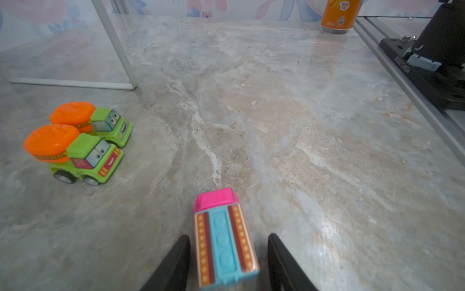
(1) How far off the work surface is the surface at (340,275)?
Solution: 0.0 cm
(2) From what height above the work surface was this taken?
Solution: 11.8 cm
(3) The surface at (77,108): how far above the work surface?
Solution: 4.4 cm
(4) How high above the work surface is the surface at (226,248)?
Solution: 3.1 cm
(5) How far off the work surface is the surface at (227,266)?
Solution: 3.1 cm
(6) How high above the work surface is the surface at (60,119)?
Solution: 4.4 cm
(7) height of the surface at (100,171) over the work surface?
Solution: 1.9 cm
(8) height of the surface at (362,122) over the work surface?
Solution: 0.0 cm
